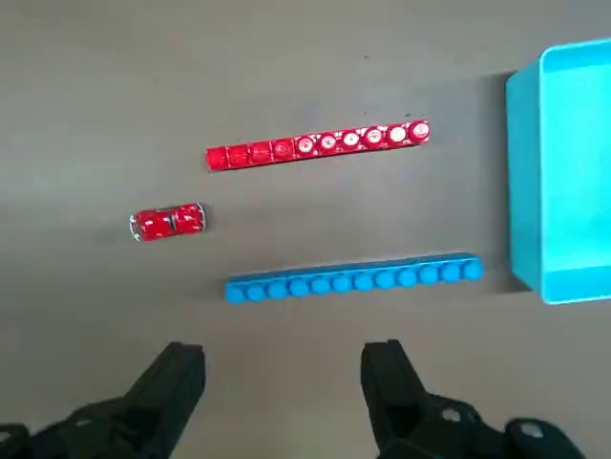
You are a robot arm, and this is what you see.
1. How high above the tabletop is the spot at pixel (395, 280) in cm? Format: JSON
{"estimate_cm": 4.8}
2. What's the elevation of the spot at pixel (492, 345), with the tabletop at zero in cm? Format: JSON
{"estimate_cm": 0.0}
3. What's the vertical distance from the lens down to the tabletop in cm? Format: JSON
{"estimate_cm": 56.7}
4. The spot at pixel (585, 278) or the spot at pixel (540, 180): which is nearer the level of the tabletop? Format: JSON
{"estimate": "spot at pixel (585, 278)"}
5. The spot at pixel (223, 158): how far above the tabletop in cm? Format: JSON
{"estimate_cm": 5.0}
